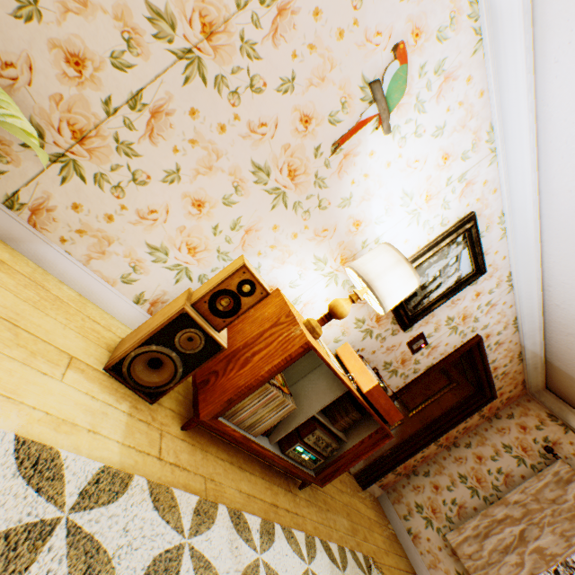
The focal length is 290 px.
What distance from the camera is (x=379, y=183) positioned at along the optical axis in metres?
2.07

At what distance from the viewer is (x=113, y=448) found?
4.33 feet

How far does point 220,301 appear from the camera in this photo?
1.69 m

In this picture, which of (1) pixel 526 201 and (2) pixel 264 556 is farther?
(1) pixel 526 201

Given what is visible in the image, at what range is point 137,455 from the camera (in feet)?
4.62

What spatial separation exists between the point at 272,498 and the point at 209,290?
169 cm

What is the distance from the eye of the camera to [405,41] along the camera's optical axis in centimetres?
168

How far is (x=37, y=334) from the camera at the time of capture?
1.36 meters

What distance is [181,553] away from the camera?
1.24 m

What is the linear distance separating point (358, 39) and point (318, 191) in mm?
837

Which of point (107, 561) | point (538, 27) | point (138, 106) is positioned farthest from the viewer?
point (538, 27)

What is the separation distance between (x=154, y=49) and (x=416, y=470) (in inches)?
237

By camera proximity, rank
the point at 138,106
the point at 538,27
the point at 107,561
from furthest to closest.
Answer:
the point at 538,27
the point at 138,106
the point at 107,561

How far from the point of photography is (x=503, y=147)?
2.20m

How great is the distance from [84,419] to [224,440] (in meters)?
1.07

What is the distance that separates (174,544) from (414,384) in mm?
2934

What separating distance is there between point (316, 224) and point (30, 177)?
1637 millimetres

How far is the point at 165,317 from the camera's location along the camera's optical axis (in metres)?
1.60

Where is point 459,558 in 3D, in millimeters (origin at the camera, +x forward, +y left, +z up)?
(3793, -2270, -3574)

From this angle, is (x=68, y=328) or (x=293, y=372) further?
(x=293, y=372)

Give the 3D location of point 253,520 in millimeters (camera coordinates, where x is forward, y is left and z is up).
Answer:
(1770, 207, -1435)

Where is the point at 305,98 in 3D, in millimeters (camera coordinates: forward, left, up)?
(1663, -101, 1094)

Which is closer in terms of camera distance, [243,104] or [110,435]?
[110,435]
